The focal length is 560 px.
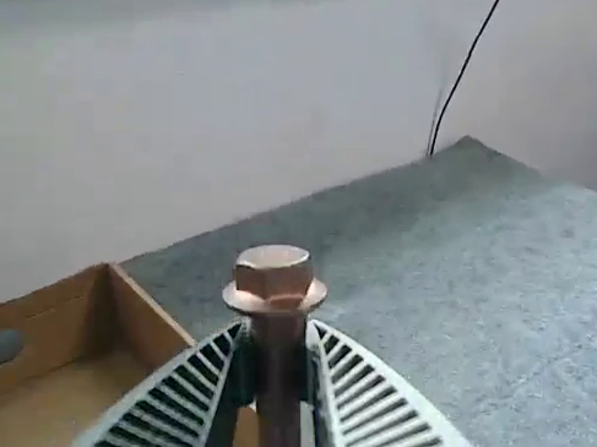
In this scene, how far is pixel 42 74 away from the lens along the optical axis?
408mm

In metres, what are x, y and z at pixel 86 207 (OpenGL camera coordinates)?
(-0.181, 0.014, -0.472)

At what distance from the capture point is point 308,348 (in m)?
0.111

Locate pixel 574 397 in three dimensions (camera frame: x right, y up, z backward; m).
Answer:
(0.183, -0.116, -0.374)

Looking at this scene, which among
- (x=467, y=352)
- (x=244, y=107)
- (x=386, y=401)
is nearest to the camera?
(x=386, y=401)

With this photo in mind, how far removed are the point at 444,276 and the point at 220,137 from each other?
0.244m

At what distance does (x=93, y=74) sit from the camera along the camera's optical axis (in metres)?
0.432

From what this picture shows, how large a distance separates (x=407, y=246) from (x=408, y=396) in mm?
460

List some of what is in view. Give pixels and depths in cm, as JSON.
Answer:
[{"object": "bolt", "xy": [275, 283], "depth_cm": 10.5}]

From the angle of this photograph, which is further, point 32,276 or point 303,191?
point 303,191

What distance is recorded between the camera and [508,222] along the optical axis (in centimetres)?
59.4

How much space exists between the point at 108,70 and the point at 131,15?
46mm

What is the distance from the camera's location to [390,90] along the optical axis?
661mm

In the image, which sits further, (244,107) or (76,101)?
(244,107)

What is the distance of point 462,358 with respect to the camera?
403 millimetres

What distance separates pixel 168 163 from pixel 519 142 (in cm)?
60.6

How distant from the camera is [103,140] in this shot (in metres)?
0.458

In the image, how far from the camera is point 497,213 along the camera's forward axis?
2.003 ft
